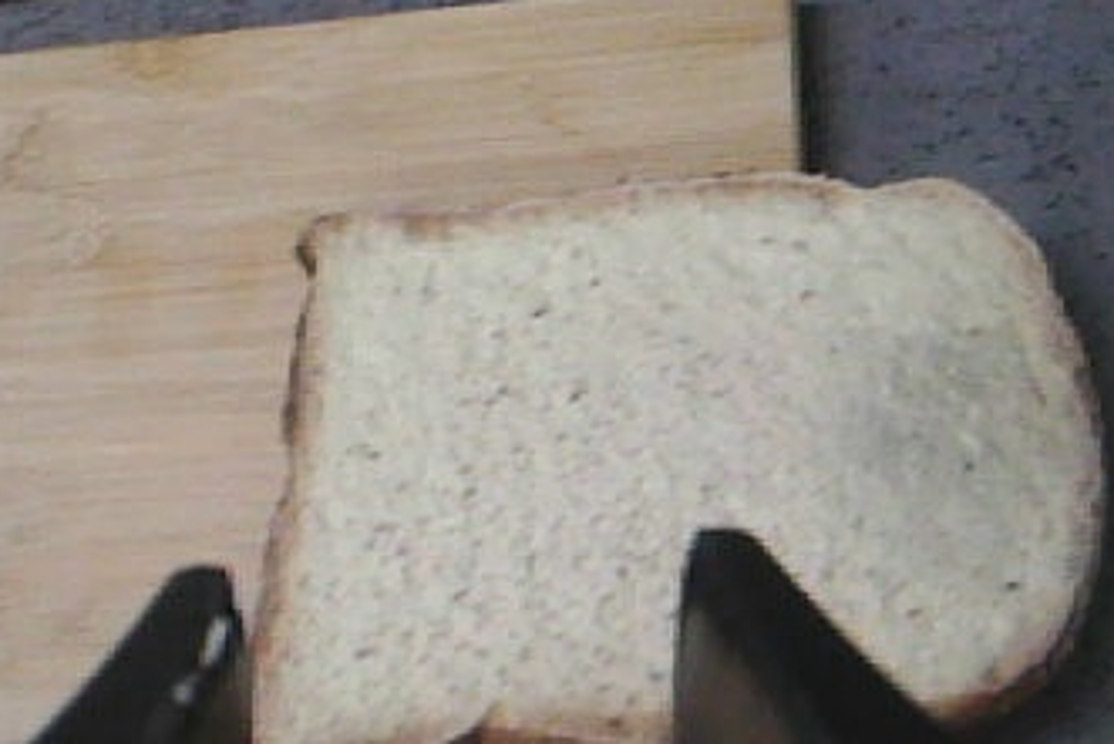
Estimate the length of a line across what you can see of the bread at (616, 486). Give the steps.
Real span ~ 13.5 cm
Endpoints: (278, 517), (1100, 444)
Apparent span = sqrt((1100 - 278)**2 + (517 - 444)**2) = 825 px
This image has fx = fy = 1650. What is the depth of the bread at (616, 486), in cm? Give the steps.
Depth = focal length * real span / apparent span = 1650 * 13.5 / 825 = 27.0 cm
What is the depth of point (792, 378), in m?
0.279
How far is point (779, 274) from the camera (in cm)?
29.1
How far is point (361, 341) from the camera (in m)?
0.304
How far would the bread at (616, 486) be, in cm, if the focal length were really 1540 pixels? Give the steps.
Depth = focal length * real span / apparent span = 1540 * 13.5 / 825 = 25.2 cm
